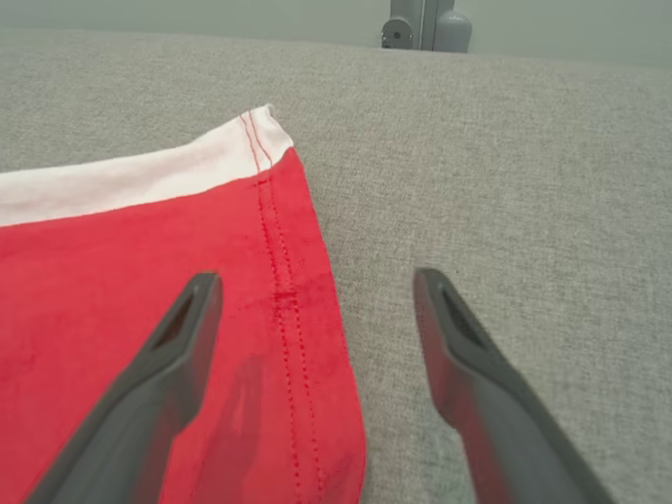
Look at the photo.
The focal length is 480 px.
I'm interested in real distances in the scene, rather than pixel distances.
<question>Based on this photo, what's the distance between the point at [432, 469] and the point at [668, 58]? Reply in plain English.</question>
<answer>About 58.9 cm.</answer>
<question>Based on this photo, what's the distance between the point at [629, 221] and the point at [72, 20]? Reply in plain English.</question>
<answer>About 74.6 cm.</answer>
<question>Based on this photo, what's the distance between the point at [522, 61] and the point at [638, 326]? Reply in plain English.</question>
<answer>About 17.7 cm.</answer>
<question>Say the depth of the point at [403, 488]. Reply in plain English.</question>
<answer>Estimated at 13.2 cm.</answer>
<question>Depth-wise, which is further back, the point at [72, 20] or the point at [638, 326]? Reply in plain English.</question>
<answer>The point at [72, 20], it's more distant.</answer>
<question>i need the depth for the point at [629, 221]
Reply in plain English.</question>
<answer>About 18.8 cm.</answer>
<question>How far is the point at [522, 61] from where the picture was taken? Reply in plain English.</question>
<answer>Approximately 27.9 cm.</answer>
